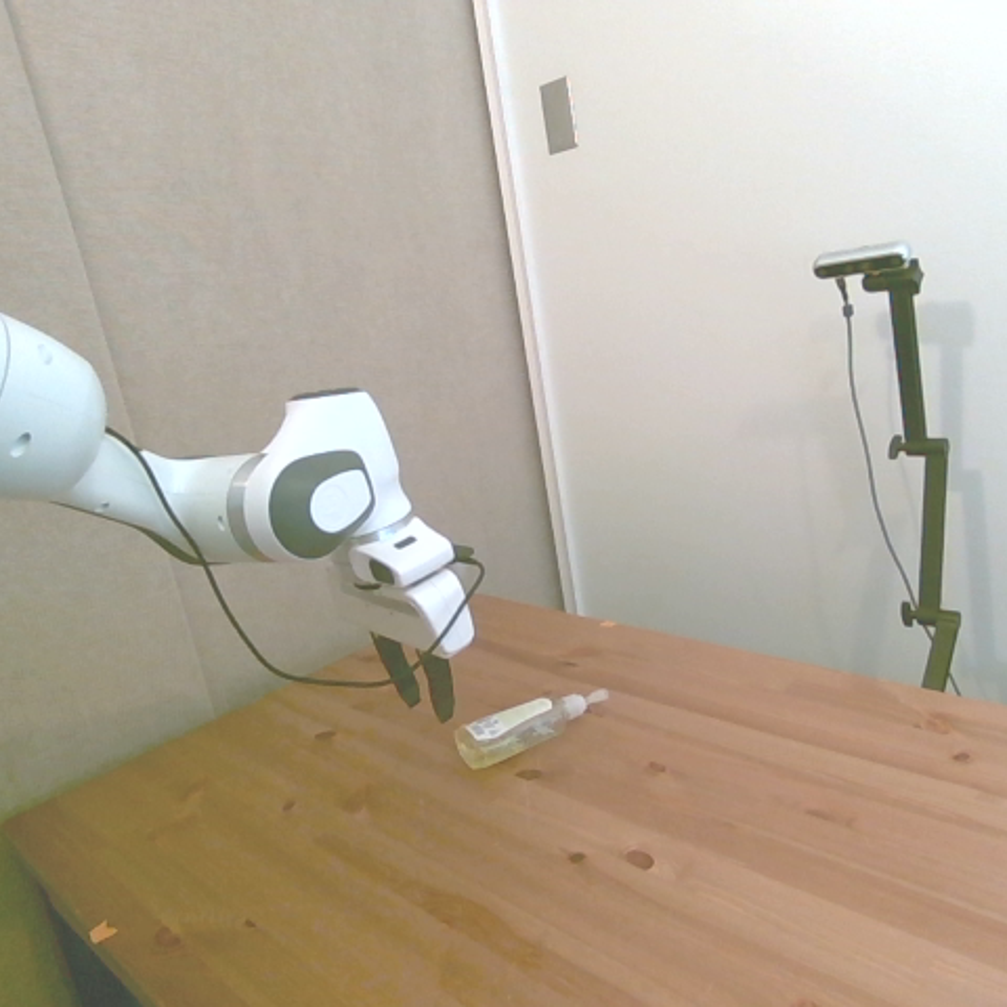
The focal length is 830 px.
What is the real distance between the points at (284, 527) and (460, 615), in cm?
18.3
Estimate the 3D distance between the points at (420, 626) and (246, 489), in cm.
20.3
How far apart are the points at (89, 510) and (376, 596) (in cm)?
26.6
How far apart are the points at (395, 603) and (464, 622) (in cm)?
7.8
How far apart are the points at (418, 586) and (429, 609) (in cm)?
2.3
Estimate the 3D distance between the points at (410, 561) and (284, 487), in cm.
13.4
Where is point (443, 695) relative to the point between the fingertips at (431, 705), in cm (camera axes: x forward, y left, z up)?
-3.0, -1.9, 1.8
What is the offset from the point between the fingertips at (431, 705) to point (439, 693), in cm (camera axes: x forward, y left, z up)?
-3.6, -1.6, 2.1
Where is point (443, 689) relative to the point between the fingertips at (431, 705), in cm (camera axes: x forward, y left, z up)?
-3.3, -1.9, 2.5
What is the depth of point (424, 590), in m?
0.750
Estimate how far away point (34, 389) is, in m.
0.479
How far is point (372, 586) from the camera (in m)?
0.793
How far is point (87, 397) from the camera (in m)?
0.512
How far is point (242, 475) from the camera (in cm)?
67.9
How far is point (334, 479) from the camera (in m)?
0.690
